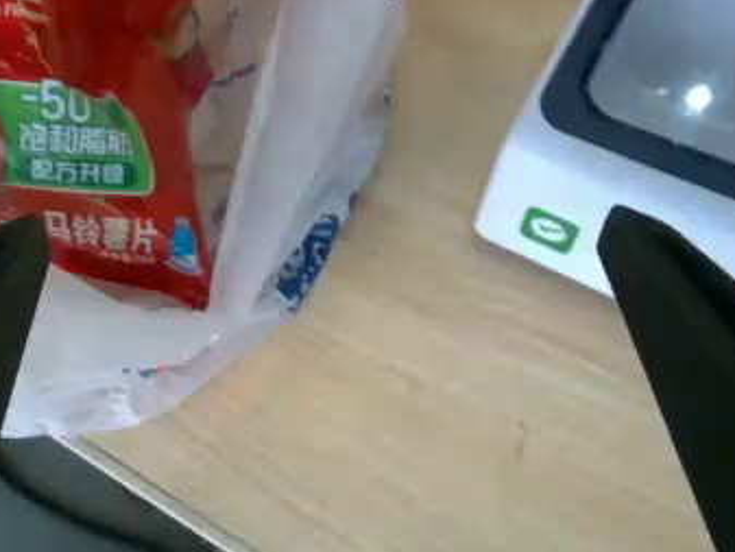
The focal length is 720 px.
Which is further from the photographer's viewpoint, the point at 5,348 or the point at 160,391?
the point at 160,391

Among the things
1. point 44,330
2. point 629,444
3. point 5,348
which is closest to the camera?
point 5,348

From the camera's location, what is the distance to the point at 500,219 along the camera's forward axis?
0.25 meters

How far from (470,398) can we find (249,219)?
0.313 ft

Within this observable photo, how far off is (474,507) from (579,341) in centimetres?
6.8

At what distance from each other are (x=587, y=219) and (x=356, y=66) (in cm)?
9.1

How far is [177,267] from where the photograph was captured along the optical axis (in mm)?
228

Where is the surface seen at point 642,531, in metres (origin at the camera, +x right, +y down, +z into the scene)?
(0.084, 0.078, 0.230)

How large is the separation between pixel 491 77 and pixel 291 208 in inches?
4.69

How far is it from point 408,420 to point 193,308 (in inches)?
3.21

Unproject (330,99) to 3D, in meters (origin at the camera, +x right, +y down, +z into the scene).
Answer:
(-0.013, -0.060, 0.239)

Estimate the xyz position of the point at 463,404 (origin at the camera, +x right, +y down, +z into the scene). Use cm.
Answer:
(3.2, 4.3, 24.5)

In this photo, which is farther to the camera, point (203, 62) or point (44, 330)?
point (203, 62)

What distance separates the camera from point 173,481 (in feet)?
0.77

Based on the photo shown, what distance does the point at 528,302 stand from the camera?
0.26 m

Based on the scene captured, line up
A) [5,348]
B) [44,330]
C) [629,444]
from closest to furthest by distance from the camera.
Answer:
1. [5,348]
2. [44,330]
3. [629,444]

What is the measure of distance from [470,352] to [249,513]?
9.3 cm

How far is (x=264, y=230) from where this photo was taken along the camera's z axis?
0.23 meters

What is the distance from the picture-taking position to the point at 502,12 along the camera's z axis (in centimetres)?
31.7

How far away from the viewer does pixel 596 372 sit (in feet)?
0.82

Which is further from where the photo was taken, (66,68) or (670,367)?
(66,68)

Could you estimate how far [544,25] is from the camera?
1.024ft

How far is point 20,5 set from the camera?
0.627 ft
